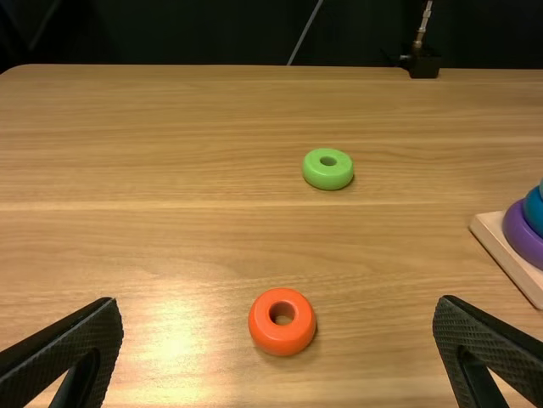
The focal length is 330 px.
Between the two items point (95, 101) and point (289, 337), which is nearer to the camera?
point (289, 337)

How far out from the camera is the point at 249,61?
2.070ft

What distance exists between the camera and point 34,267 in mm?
255

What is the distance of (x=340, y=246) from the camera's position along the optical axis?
278mm

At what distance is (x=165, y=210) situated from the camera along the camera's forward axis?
305 millimetres

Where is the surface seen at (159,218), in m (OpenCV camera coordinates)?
(-0.104, 0.014, 0.298)

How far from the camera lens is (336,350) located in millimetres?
213

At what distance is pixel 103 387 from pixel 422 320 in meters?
0.215

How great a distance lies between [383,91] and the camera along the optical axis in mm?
508

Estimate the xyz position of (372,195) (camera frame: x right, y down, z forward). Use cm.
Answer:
(9.7, -0.7, 32.8)

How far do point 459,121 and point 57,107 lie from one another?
543 millimetres

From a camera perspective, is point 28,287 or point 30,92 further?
point 30,92

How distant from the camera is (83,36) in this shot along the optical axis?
0.584m

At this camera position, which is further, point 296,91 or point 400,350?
point 296,91

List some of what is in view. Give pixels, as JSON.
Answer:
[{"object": "orange ring", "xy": [282, 322]}]

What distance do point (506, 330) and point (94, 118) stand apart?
1.562 feet

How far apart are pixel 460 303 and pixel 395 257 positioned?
20.4 cm

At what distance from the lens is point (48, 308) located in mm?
230
